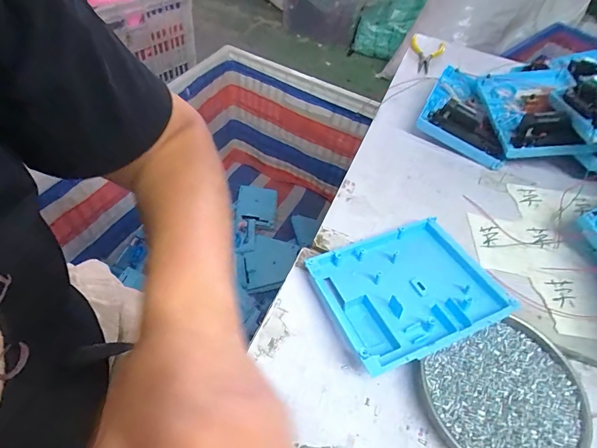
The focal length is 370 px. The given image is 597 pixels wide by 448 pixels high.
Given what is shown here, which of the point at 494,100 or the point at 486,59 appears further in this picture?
the point at 486,59

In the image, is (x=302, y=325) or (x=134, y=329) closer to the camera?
(x=302, y=325)

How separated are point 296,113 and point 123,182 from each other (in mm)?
876

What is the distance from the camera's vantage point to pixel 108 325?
0.36m

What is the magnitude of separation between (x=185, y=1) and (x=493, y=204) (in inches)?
58.28

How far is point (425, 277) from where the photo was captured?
36.5 cm

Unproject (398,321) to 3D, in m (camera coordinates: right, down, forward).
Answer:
(0.091, 0.088, 0.332)

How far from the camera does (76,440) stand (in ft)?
0.94

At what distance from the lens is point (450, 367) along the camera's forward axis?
32.5 centimetres

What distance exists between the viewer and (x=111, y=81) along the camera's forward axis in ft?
0.79

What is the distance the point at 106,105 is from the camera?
0.24m

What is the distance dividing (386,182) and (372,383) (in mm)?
248

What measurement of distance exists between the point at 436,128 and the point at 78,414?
516mm

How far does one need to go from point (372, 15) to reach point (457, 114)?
1.67 meters

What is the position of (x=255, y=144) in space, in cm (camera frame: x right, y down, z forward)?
(-15.9, -29.3, 134.3)

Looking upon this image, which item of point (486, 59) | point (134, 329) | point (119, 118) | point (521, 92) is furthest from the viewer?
point (486, 59)

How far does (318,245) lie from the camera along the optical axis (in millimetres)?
394

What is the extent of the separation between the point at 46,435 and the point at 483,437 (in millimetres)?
332

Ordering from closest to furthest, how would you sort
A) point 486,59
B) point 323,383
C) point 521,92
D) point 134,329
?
point 323,383
point 134,329
point 521,92
point 486,59

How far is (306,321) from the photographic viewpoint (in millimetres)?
347

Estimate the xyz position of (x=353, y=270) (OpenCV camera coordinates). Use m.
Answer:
(0.056, 0.047, 0.369)

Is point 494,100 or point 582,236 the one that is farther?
point 494,100

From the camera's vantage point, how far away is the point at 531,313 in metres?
0.37
